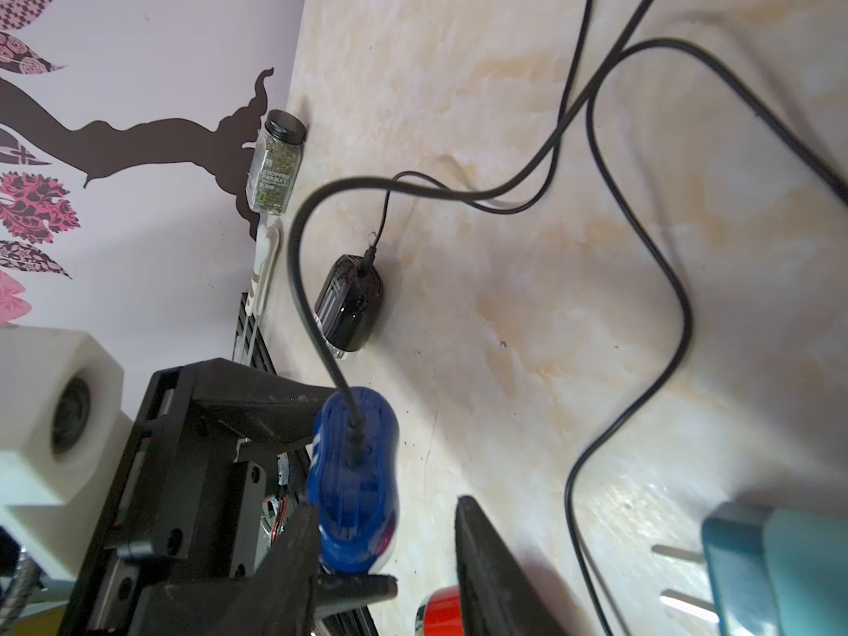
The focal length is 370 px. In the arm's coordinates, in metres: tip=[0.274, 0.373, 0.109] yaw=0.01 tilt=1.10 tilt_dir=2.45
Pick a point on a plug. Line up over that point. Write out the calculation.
Plug: at (355, 439)
Spot straight below the gripper: (586, 469)
Gap right in the picture ≈ -0.024 m
Gap up in the picture ≈ 0.016 m
Picture right, in the arm's axes = (cos(yaw), sin(yaw)) = (cos(0.01), sin(0.01)) = (1.000, 0.010)
Picture up, in the arm's axes = (-sin(yaw), cos(yaw)) = (-0.010, 1.000)
Move = gap right * picture right + gap up * picture up = -0.024 * (1.000, 0.010) + 0.016 * (-0.010, 1.000) = (-0.024, 0.016) m
New position = tip + move = (0.274, 0.373) + (-0.024, 0.016) = (0.250, 0.389) m
Distance to move = sqrt((-0.024)^2 + 0.016^2) = 0.029 m
Lined up before the move (within 0.02 m)? 0.029 >= 0.02, so no
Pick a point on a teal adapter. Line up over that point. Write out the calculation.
Teal adapter: at (809, 574)
Spot straight below the gripper: (586, 469)
Gap right in the picture ≈ 0.062 m
Gap up in the picture ≈ -0.006 m
Picture right, in the arm's axes = (cos(yaw), sin(yaw)) = (cos(0.01), sin(0.01)) = (1.000, 0.010)
Picture up, in the arm's axes = (-sin(yaw), cos(yaw)) = (-0.010, 1.000)
Move = gap right * picture right + gap up * picture up = 0.062 * (1.000, 0.010) + (-0.006) * (-0.010, 1.000) = (0.062, -0.005) m
New position = tip + move = (0.274, 0.373) + (0.062, -0.005) = (0.336, 0.368) m
Distance to move = sqrt(0.062^2 + (-0.005)^2) = 0.062 m
Lined up before the move (within 0.02 m)? 0.062 >= 0.02, so no
